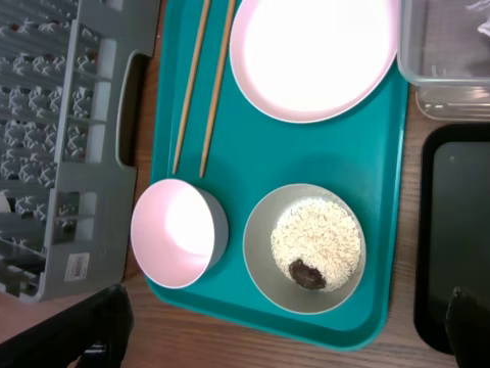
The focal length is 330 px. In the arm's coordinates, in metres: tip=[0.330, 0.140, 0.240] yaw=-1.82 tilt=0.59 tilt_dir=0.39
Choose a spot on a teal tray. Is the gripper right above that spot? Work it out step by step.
Teal tray: pixel (339, 153)
Going straight down, the gripper lands at: (381, 227)
Offset right in the image ≈ -0.042 m
Offset up in the image ≈ 0.073 m
Image right, in the arm's axes = (cos(yaw), sin(yaw)) = (cos(-1.82), sin(-1.82)) = (-0.247, -0.969)
Image up, in the arm's axes = (-sin(yaw), cos(yaw)) = (0.969, -0.247)
Move = offset right × image right + offset up × image up = -0.042 × (-0.247, -0.969) + 0.073 × (0.969, -0.247) = (0.081, 0.023) m
New position = tip + move = (0.330, 0.140) + (0.081, 0.023) = (0.411, 0.163) m
Length of the move = √(0.081² + 0.023²) = 0.084 m
Lined up (within 0.02 m)? 0.084 ≥ 0.02, so no
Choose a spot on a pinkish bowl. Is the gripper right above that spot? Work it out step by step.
Pinkish bowl: pixel (179, 229)
Going straight down, the gripper lands at: (381, 227)
Offset right in the image ≈ -0.240 m
Offset up in the image ≈ -0.014 m
Image right, in the arm's axes = (cos(yaw), sin(yaw)) = (cos(-1.82), sin(-1.82)) = (-0.247, -0.969)
Image up, in the arm's axes = (-sin(yaw), cos(yaw)) = (0.969, -0.247)
Move = offset right × image right + offset up × image up = -0.240 × (-0.247, -0.969) + (-0.014) × (0.969, -0.247) = (0.046, 0.236) m
New position = tip + move = (0.330, 0.140) + (0.046, 0.236) = (0.376, 0.376) m
Length of the move = √(0.046² + 0.236²) = 0.240 m
Lined up (within 0.02 m)? 0.240 ≥ 0.02, so no
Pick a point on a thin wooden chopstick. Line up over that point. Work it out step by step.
Thin wooden chopstick: pixel (201, 34)
Going straight down, the gripper lands at: (381, 227)
Offset right in the image ≈ -0.216 m
Offset up in the image ≈ 0.229 m
Image right, in the arm's axes = (cos(yaw), sin(yaw)) = (cos(-1.82), sin(-1.82)) = (-0.247, -0.969)
Image up, in the arm's axes = (-sin(yaw), cos(yaw)) = (0.969, -0.247)
Move = offset right × image right + offset up × image up = -0.216 × (-0.247, -0.969) + 0.229 × (0.969, -0.247) = (0.275, 0.153) m
New position = tip + move = (0.330, 0.140) + (0.275, 0.153) = (0.605, 0.293) m
Length of the move = √(0.275² + 0.153²) = 0.315 m
Lined up already (within 0.02 m)? 0.315 ≥ 0.02, so no
